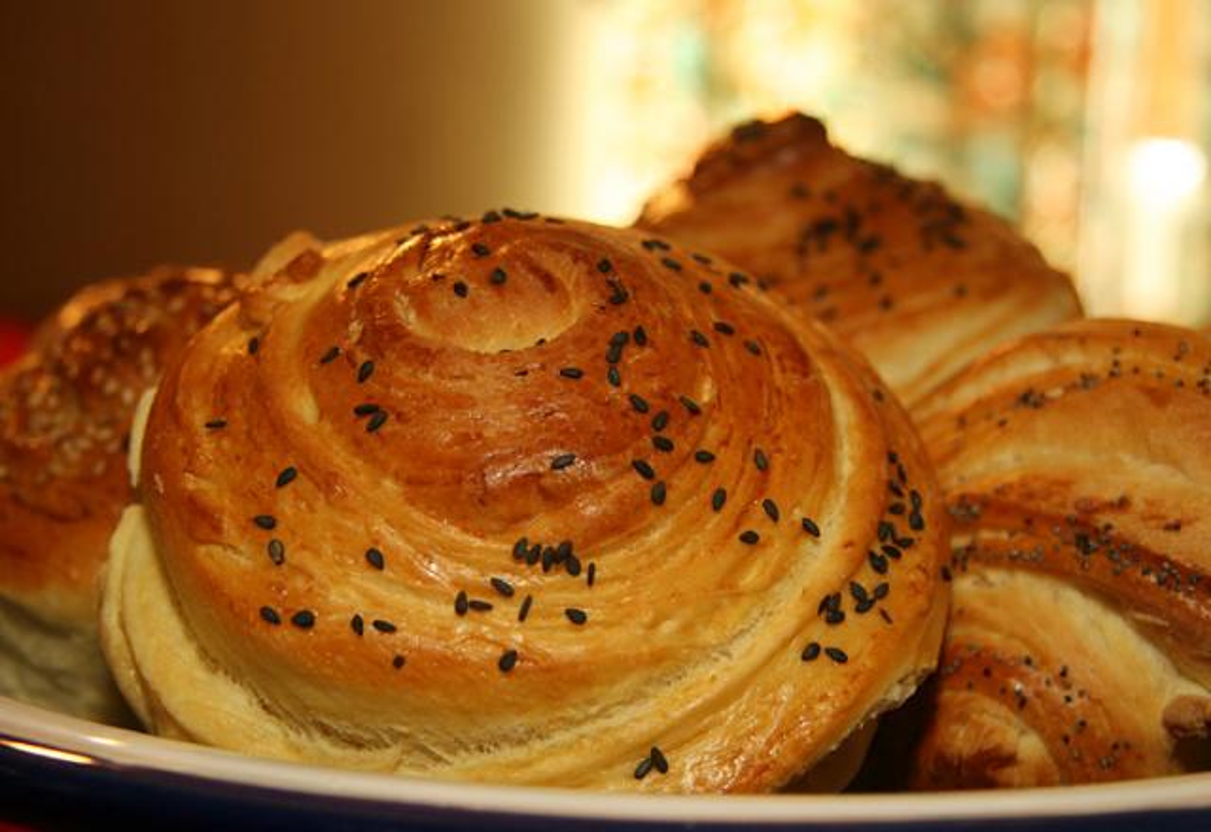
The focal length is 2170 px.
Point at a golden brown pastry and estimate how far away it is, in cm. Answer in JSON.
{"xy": [523, 519], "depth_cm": 25.8}
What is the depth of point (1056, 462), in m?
0.296
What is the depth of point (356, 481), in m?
0.261
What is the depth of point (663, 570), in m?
0.258
